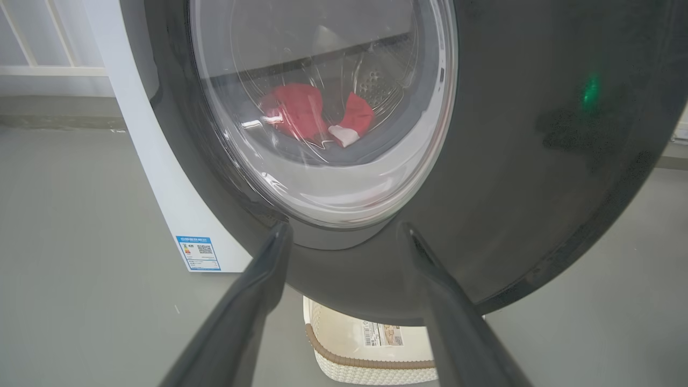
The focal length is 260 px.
Between point [128, 275] and point [129, 224], the one closer to the camera is point [128, 275].
Between point [120, 206] and point [308, 372], the one closer to the camera is point [308, 372].
Between point [549, 303] and point [329, 361], the one closer to the camera is point [329, 361].
From the viewpoint of this photo, point [374, 334] is 0.548 m away.
The vector from point [374, 334] to point [120, 206] has a length of 0.836 m.
A straight line from point [128, 275] to point [308, 372] would be 0.486 m long.
The segment joining point [329, 361] and point [129, 224] has a length of 0.714 m.
